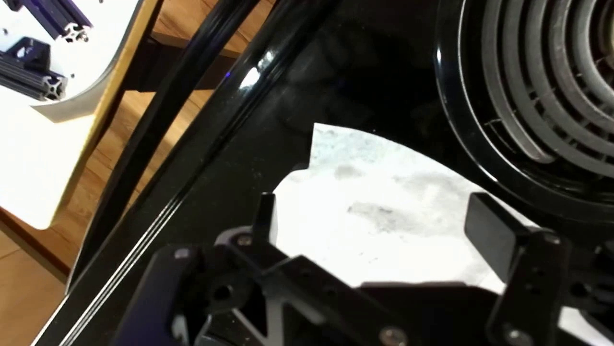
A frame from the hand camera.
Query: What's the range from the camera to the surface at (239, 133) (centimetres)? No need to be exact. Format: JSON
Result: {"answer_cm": 25}
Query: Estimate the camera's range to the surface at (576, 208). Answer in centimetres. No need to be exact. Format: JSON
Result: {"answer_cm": 22}
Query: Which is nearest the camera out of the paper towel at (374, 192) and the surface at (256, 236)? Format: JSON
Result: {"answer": "surface at (256, 236)"}
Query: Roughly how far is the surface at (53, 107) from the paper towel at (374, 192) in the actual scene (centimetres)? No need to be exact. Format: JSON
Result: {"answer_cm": 36}
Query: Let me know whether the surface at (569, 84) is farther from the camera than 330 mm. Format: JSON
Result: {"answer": false}
